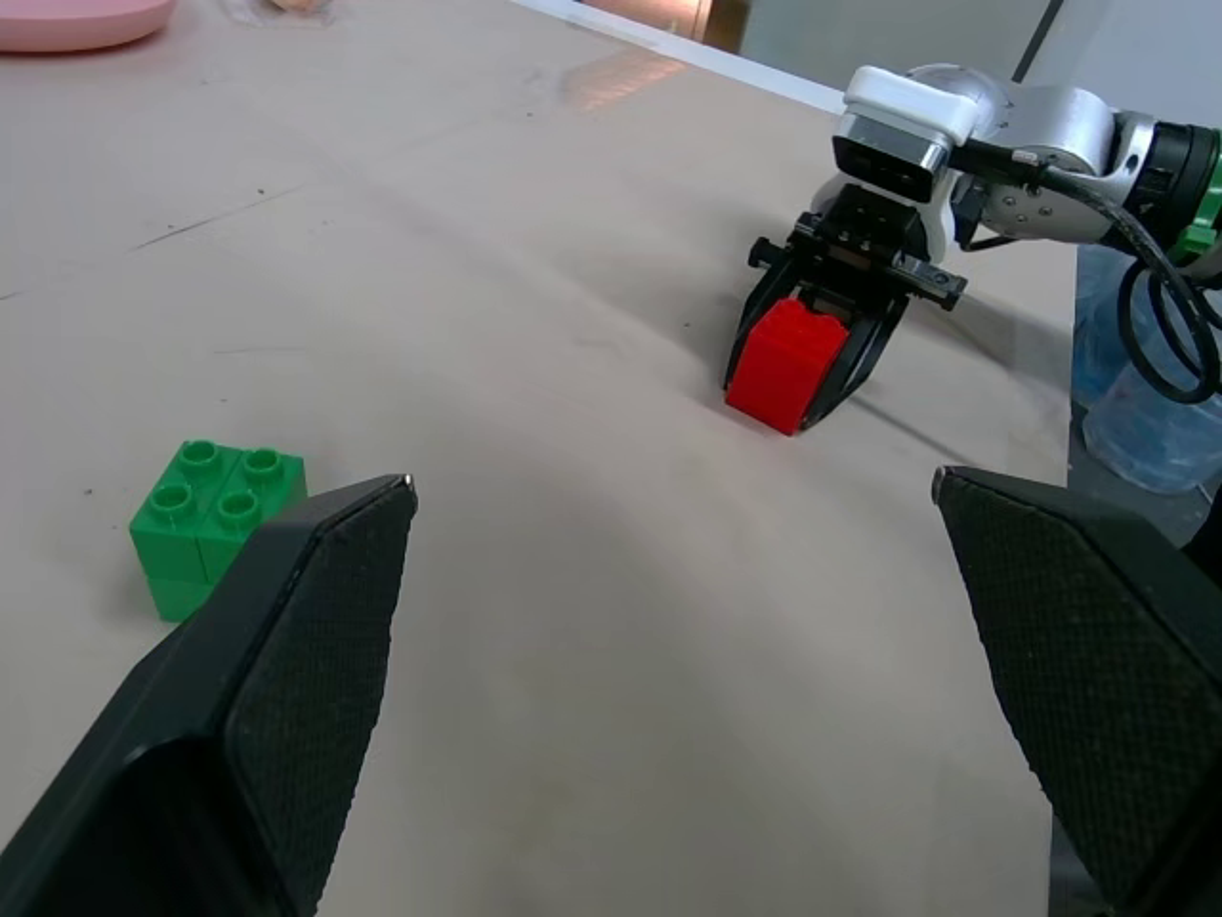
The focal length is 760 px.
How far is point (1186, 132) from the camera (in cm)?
32.5
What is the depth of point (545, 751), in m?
0.191
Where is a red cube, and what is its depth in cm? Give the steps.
Pixel: (787, 365)
Edge pixels: (754, 417), (810, 312)
Span in pixels = √((810 − 754)² + (417 − 312)²) = 119 px
Actual span ≈ 4.7 cm
Depth = focal length × actual span ÷ span in pixels = 760 × 4.7 ÷ 119 = 30.0 cm
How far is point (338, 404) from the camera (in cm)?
27.4
